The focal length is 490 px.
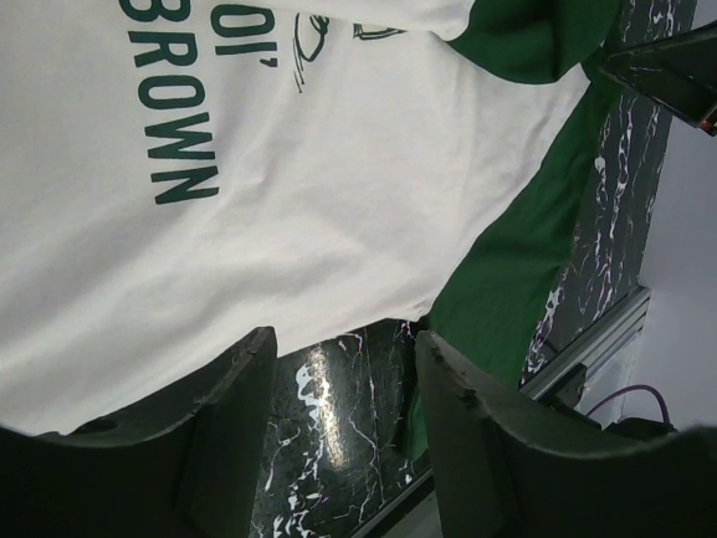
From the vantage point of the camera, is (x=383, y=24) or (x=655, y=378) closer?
(x=383, y=24)

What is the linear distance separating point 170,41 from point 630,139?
515 millimetres

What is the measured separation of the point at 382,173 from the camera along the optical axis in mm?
305

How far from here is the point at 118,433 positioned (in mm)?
66

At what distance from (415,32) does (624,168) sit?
1.254 ft

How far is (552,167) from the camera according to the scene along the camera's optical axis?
442 millimetres

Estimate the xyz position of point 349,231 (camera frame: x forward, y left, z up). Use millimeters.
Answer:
(300, 6, 23)

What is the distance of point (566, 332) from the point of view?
1.970 ft

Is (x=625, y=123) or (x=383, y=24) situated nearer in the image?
(x=383, y=24)

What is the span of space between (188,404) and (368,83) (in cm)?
23.5

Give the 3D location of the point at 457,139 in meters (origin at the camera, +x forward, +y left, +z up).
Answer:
(0.343, -0.070, 0.091)

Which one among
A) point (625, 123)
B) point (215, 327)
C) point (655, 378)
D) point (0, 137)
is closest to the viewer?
point (0, 137)

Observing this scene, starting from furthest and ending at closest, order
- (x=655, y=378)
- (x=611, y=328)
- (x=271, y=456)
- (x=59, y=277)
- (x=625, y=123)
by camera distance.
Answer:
(x=655, y=378)
(x=611, y=328)
(x=625, y=123)
(x=271, y=456)
(x=59, y=277)

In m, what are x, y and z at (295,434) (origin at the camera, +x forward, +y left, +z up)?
(0.340, 0.045, -0.117)

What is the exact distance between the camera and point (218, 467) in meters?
0.09

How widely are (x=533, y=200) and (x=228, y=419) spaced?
402mm

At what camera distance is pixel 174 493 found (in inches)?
2.55

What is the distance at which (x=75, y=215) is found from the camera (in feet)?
0.66

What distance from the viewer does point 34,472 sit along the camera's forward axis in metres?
0.04

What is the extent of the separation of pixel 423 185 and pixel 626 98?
315 millimetres

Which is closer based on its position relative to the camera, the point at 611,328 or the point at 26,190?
the point at 26,190

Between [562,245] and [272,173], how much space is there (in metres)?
0.35

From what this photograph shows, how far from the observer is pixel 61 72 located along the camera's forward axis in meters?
0.18
